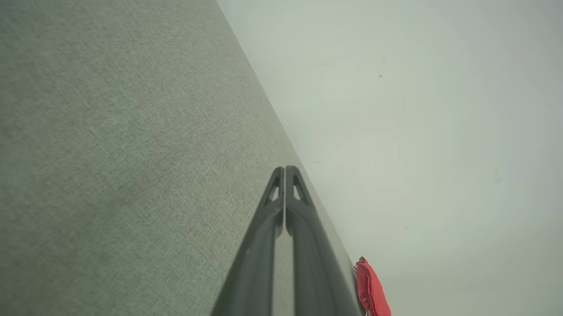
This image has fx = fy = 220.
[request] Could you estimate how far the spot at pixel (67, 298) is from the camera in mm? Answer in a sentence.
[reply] I'd estimate 107mm.
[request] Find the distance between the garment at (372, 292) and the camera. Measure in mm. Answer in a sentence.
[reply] That's 564mm.
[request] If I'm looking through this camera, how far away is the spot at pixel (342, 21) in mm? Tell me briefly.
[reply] About 477mm.
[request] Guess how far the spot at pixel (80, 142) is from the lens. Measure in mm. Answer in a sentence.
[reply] I'd estimate 136mm.
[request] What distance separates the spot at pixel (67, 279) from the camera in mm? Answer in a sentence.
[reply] I'd say 110mm.
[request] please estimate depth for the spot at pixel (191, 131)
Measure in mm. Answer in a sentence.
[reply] I'd estimate 229mm.
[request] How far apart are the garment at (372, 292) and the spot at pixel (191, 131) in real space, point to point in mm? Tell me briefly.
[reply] About 605mm.
